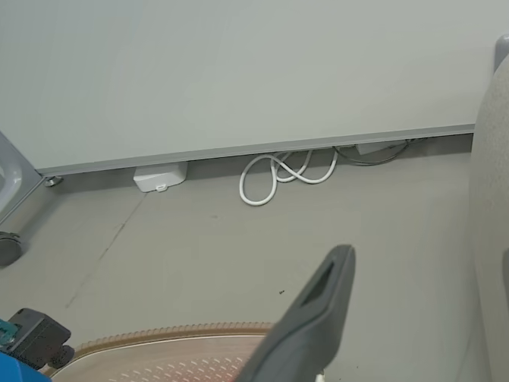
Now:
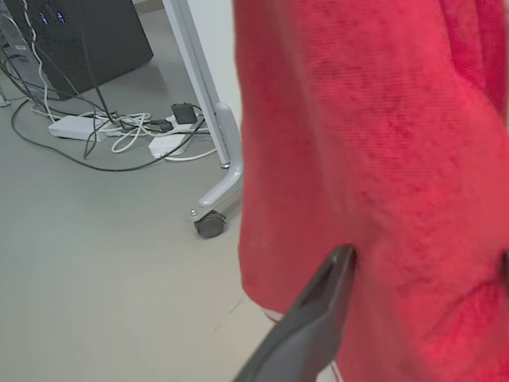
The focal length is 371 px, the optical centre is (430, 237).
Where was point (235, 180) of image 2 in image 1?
[17, 188]
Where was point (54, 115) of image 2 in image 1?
out of view
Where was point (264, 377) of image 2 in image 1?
on the gripper
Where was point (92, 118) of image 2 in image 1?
out of view
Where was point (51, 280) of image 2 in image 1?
out of view
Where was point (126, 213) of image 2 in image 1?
out of view
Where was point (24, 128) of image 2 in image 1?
out of view
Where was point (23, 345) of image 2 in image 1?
out of view
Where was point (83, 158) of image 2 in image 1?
out of view
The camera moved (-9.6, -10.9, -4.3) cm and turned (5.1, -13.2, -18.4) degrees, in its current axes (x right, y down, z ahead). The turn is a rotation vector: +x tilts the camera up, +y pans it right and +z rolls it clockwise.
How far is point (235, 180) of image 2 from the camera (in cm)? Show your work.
Match in image 1: (17, 188)
Lens distortion: too large to triangulate
Depth by eye ≈ 87.3 cm
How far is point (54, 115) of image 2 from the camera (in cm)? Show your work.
Match in image 1: out of view, so can't triangulate
Depth by eye ≈ 127.1 cm
